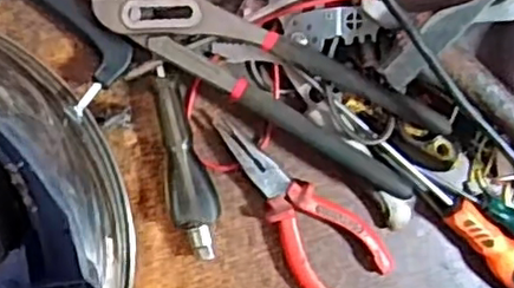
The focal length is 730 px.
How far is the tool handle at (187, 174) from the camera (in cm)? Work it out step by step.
Edge pixels: (155, 78), (214, 258)
Real size ≈ 12.2 cm
Size in pixels = √((214 - 155)² + (258 - 78)²) = 189 px
Distance from the camera = focal length · real size / size in pixels = 730 · 12.2 / 189 = 47.1 cm
